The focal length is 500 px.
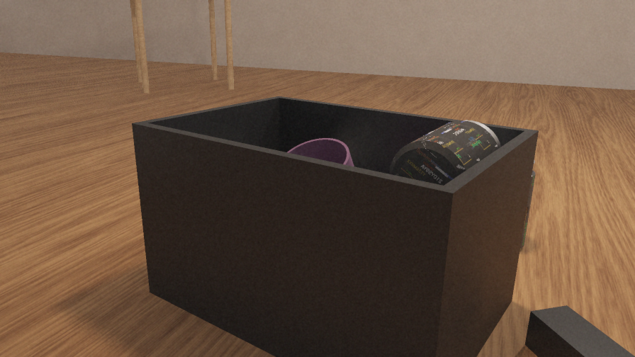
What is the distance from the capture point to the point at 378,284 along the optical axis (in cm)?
41.5

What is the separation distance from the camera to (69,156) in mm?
1222

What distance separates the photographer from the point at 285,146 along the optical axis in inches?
30.19

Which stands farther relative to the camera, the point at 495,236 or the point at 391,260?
the point at 495,236

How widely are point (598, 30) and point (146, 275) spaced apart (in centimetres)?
260.1

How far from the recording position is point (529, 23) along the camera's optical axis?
102.33 inches

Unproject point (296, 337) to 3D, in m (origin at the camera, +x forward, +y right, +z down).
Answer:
(0.491, -0.021, 0.158)

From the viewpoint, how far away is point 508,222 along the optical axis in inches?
20.51

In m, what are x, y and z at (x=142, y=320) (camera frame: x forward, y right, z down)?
(0.575, -0.203, 0.165)

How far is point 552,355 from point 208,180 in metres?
0.393

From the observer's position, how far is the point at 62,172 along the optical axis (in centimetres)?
109.8

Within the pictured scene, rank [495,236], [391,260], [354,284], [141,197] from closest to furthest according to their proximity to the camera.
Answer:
[391,260] < [354,284] < [495,236] < [141,197]

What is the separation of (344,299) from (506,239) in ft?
0.665

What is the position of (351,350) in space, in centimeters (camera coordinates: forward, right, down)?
(45.2, 3.1, 15.8)

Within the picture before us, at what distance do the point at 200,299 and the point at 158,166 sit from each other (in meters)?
0.160

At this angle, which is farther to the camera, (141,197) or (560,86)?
(560,86)

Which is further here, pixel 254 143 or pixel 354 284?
pixel 254 143

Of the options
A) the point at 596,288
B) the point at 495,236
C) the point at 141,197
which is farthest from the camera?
the point at 596,288

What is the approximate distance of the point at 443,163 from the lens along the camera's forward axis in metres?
0.462

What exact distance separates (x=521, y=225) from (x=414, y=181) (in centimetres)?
27.0

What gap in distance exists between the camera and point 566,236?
2.670 feet

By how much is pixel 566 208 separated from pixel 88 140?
1198mm

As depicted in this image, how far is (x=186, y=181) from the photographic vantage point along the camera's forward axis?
53.2cm
